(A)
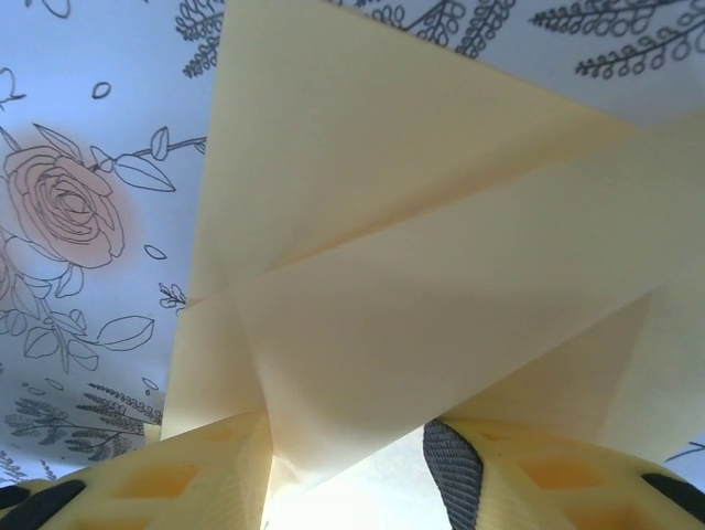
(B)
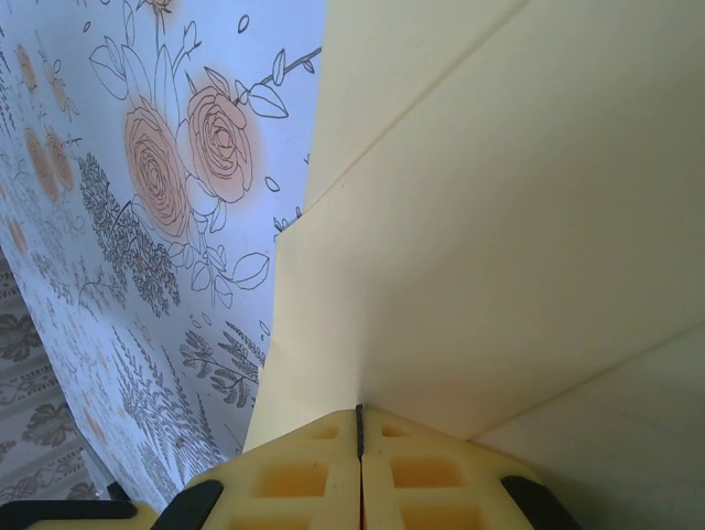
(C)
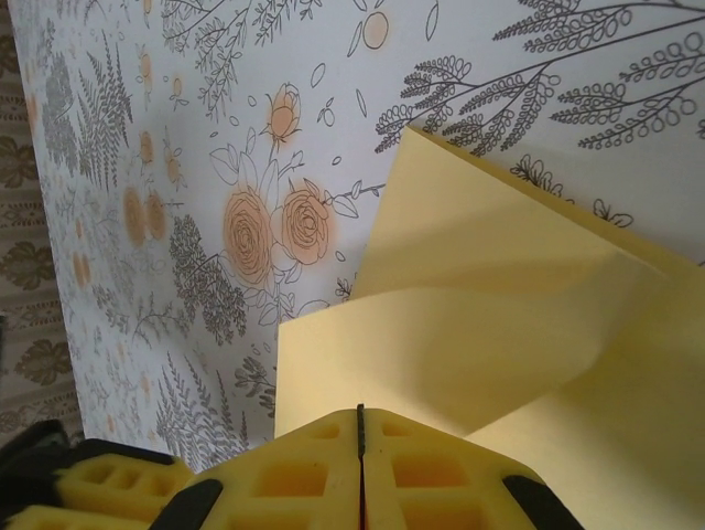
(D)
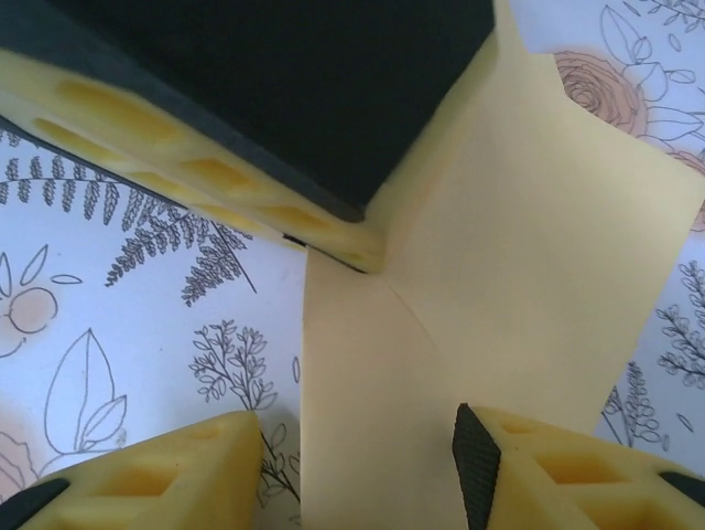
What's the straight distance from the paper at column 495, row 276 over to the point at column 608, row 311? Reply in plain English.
About 33mm, straight-line.
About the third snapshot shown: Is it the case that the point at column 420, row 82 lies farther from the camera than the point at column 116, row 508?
nope
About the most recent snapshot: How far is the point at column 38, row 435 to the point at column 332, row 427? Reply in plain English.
Around 63mm, point to point.
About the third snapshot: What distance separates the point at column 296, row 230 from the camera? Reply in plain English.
I'd estimate 154mm.
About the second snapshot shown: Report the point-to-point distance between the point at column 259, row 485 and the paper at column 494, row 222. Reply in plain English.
~51mm
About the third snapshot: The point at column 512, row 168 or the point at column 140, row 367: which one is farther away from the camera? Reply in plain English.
The point at column 140, row 367, by depth.
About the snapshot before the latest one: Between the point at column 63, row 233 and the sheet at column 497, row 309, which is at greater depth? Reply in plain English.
Looks like the point at column 63, row 233.
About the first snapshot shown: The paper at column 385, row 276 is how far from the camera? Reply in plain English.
It's 72mm away.
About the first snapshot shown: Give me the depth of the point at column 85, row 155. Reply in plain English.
77mm.
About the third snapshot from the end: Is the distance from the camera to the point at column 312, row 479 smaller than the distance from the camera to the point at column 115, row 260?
yep
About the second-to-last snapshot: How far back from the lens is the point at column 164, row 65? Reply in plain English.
Depth: 214mm.
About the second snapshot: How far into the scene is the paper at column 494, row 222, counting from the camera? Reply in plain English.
I'd say 57mm.
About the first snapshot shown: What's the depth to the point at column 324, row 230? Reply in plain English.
The depth is 71mm.
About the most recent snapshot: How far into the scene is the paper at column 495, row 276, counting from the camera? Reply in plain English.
Maybe 112mm.
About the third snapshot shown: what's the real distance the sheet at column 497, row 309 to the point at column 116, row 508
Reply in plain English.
Close to 147mm.
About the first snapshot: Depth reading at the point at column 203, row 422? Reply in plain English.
The camera is 104mm from the point at column 203, row 422.
